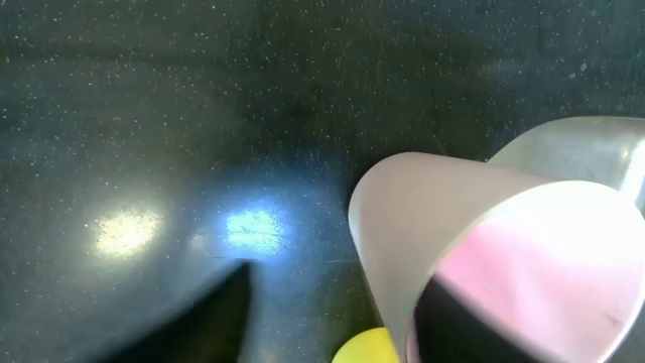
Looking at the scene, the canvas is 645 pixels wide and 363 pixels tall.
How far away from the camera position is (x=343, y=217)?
0.158 meters

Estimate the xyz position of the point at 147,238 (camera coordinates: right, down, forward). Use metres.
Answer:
(-0.071, 0.024, 0.137)

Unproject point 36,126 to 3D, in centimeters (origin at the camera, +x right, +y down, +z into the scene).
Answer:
(-10.0, -2.0, 11.6)

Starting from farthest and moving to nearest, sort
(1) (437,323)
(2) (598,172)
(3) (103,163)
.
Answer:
(2) (598,172)
(3) (103,163)
(1) (437,323)

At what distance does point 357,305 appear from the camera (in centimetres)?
17.5

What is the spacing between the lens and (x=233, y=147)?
13.6 cm

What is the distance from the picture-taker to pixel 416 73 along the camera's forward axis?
0.483ft

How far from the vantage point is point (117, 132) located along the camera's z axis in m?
0.123

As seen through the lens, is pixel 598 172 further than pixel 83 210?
Yes

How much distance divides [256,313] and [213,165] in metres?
0.077

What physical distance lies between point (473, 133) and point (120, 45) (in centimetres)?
15.8

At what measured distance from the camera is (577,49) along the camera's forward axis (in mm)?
166

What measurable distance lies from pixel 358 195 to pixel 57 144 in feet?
0.389

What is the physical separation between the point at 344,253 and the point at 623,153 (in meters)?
0.172

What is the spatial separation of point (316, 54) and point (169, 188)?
0.267ft

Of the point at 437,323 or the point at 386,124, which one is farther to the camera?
the point at 386,124

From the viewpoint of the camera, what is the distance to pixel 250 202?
0.473ft

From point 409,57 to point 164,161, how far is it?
11.3 centimetres

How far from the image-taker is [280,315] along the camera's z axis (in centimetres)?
16.4

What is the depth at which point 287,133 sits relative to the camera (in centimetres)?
14.0

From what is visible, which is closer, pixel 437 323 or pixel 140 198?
pixel 437 323

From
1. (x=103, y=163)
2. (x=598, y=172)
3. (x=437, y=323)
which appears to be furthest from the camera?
(x=598, y=172)

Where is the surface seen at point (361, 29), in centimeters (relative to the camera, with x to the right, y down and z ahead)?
(1.9, -6.4, 13.5)
